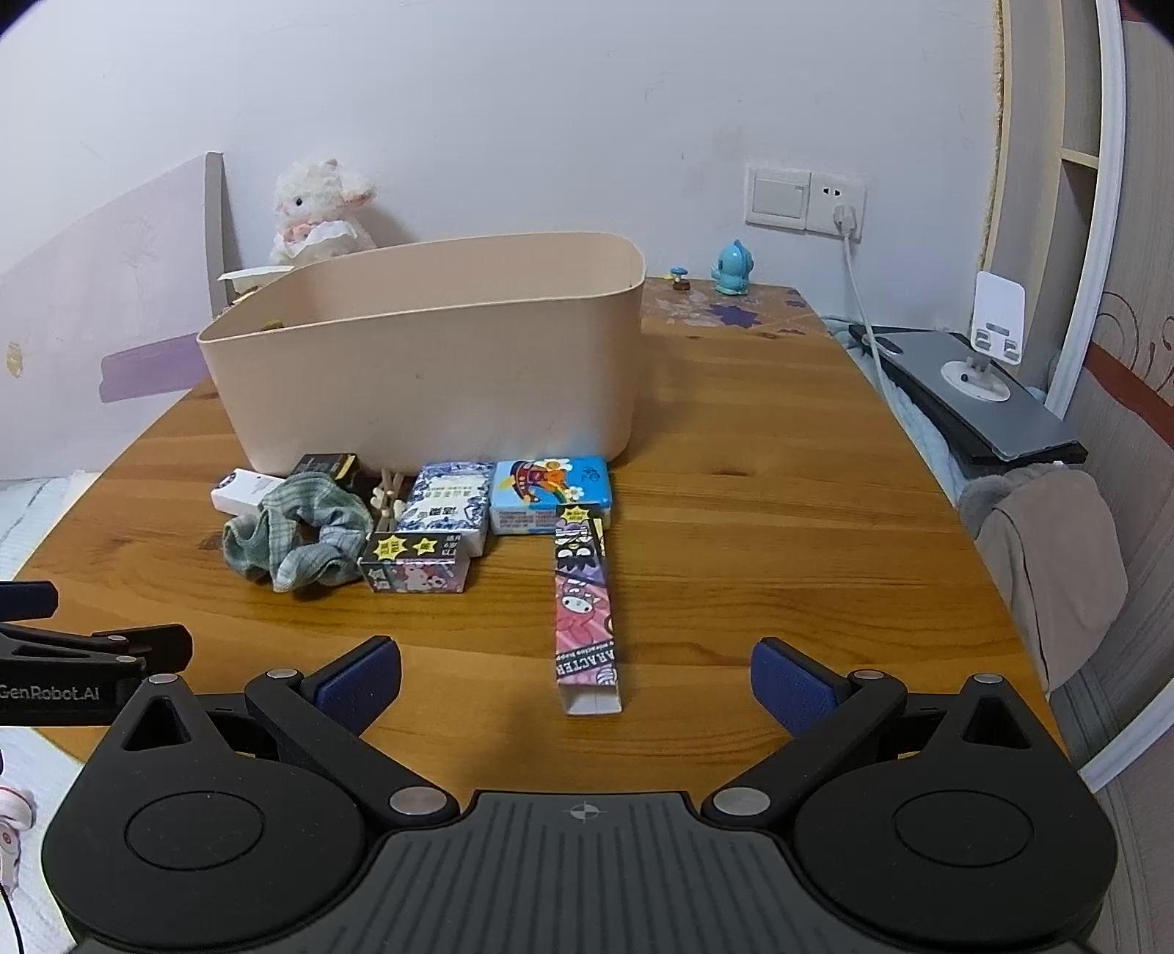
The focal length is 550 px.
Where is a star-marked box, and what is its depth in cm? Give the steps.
Location: (397, 561)
Endpoints: (414, 532), (414, 592)
Apparent span = 592 - 532 = 60 px
Physical span ≈ 3.1 cm
Distance from the camera = focal length * physical span / apparent span = 550 * 3.1 / 60 = 28.4 cm
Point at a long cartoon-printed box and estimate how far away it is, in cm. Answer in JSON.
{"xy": [585, 647], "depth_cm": 21.7}
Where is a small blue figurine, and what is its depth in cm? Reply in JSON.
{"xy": [731, 273], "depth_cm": 63.1}
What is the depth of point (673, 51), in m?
0.505
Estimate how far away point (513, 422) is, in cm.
31.1
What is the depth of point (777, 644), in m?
0.126
